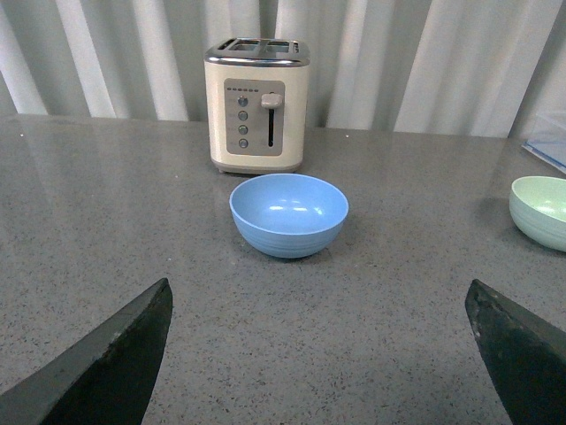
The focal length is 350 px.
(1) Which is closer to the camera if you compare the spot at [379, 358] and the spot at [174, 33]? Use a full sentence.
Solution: Weighing the spot at [379, 358] against the spot at [174, 33] for camera distance, the nearer is the spot at [379, 358].
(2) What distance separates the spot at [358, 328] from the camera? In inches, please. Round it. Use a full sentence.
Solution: The depth of the spot at [358, 328] is 12 in.
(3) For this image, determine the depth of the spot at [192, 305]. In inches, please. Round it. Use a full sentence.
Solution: Relative to the camera, the spot at [192, 305] sits at a depth of 13 in.
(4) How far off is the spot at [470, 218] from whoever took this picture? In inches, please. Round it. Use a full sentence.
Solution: The estimated depth of the spot at [470, 218] from the camera is 19 in.
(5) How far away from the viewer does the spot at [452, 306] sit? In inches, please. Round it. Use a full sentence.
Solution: Seen from the camera, the spot at [452, 306] lies at a depth of 14 in.
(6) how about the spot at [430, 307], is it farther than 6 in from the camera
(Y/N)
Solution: Y
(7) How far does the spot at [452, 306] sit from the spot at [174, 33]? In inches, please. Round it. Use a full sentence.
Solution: The spot at [174, 33] and the spot at [452, 306] are 28 in apart.
